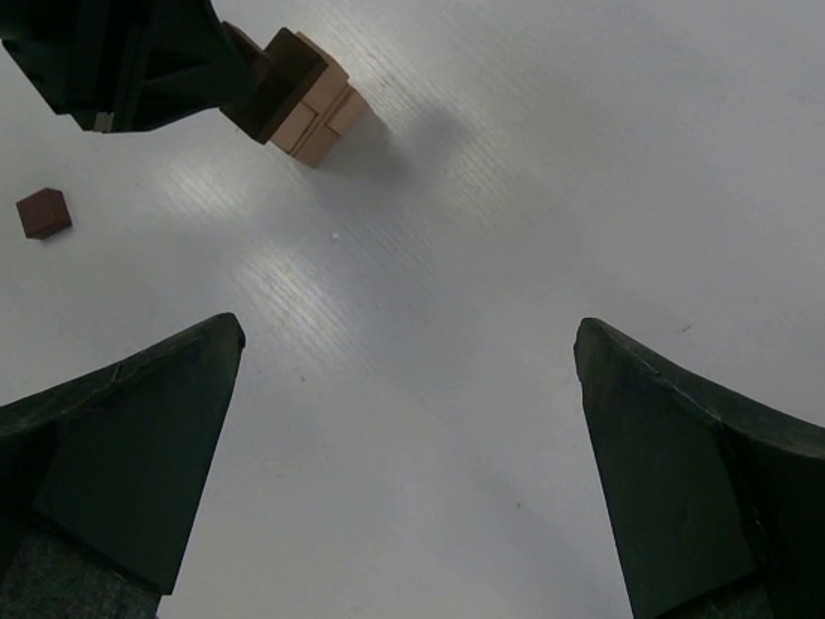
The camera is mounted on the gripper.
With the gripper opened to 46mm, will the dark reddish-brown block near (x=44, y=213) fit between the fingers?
yes
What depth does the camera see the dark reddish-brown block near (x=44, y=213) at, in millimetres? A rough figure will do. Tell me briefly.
The dark reddish-brown block near (x=44, y=213) is at a depth of 436mm.
